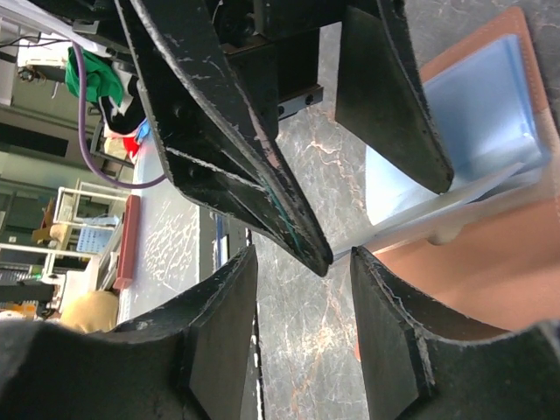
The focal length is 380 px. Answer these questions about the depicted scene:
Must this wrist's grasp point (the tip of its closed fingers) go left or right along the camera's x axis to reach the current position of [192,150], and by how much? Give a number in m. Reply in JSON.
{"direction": "left", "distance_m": 0.044}

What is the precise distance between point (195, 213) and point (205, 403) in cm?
45.1

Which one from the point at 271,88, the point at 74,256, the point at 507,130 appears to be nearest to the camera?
the point at 507,130

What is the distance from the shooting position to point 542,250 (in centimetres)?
14.0

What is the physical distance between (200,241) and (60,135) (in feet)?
17.800

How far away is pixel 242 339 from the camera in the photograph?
0.110m

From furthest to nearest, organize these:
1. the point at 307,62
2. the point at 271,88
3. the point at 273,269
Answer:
1. the point at 273,269
2. the point at 307,62
3. the point at 271,88

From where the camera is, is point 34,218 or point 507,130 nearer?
point 507,130

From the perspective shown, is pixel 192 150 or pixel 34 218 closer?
pixel 192 150

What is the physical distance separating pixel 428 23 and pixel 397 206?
0.116 metres

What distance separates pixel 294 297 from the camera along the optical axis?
0.284 m

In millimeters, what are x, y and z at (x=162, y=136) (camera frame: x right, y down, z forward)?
(-46, -29, 151)

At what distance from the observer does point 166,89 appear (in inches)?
5.56

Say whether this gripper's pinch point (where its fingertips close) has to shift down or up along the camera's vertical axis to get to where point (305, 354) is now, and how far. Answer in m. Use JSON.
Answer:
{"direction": "down", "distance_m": 0.082}

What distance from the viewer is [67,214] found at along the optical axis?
4678 mm

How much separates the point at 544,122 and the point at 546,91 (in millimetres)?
14

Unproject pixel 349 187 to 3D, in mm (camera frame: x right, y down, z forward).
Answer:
(47, -15, 254)

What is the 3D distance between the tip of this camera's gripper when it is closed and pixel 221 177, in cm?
4.8

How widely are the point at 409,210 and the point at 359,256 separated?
70 millimetres

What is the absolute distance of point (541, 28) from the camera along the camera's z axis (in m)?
0.160

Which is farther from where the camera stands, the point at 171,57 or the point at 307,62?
the point at 307,62

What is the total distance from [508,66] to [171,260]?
499 millimetres

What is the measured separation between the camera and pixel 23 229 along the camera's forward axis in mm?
4431

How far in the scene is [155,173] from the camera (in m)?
0.792

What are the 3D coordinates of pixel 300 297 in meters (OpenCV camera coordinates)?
(0.015, 0.064, 0.276)

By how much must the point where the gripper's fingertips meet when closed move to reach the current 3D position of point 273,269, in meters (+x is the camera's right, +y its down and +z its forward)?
(-0.014, 0.032, 0.170)

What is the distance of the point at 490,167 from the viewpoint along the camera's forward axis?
15.4cm
